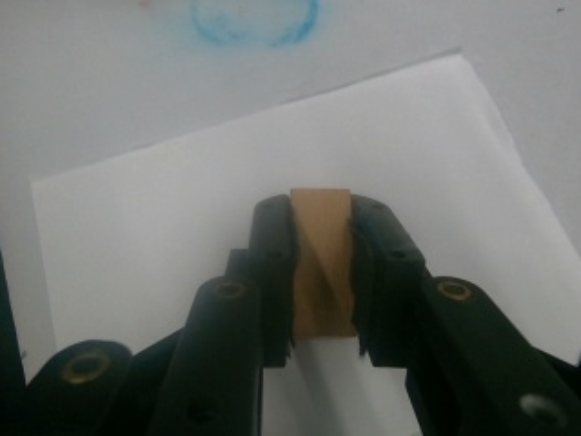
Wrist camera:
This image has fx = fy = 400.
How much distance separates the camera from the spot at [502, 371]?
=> about 53 mm
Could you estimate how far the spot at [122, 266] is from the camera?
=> about 115 mm
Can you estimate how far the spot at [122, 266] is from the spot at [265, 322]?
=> about 58 mm
